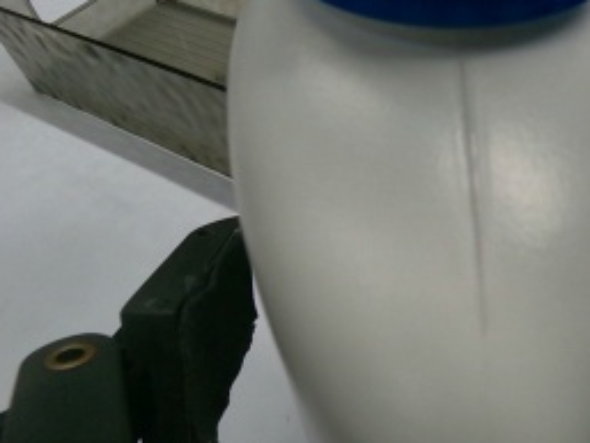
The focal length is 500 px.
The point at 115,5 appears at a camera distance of 44 centimeters.
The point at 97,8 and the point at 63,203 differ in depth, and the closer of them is the point at 63,203.
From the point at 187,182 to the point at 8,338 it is 13 centimeters.
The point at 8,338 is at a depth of 28 centimeters.
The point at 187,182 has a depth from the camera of 33 centimeters.
